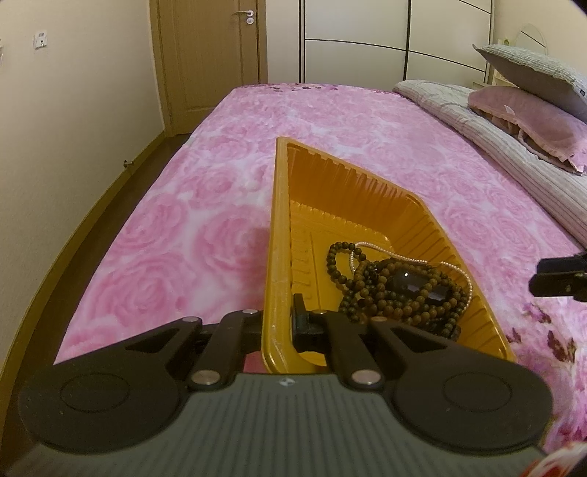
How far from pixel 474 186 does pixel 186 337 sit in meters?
0.60

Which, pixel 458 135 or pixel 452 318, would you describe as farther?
pixel 458 135

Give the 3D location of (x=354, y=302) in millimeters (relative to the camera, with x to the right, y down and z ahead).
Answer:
(55, 56, 212)

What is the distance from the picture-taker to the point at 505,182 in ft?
1.66

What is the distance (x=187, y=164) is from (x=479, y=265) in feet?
1.62

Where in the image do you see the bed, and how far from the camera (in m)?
[176,228], 0.322 m

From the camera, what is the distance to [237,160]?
486 mm

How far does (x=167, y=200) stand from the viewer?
0.37m

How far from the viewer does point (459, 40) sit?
1548 millimetres

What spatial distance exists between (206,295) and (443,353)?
220 mm

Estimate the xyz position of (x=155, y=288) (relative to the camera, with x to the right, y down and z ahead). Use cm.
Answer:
(-13.1, 5.6, 24.5)

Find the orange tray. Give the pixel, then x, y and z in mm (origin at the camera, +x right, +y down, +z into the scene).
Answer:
[283, 235], at (-2, 1, 152)

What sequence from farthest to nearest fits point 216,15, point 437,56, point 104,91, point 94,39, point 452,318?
1. point 437,56
2. point 216,15
3. point 104,91
4. point 94,39
5. point 452,318

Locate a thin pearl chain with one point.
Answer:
(382, 250)

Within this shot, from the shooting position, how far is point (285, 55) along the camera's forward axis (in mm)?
1739

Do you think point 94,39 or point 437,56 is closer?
point 94,39

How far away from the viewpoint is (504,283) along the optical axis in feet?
0.88

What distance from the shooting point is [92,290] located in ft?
0.78

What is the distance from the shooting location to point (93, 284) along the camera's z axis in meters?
0.24

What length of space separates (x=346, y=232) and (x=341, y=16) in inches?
82.05
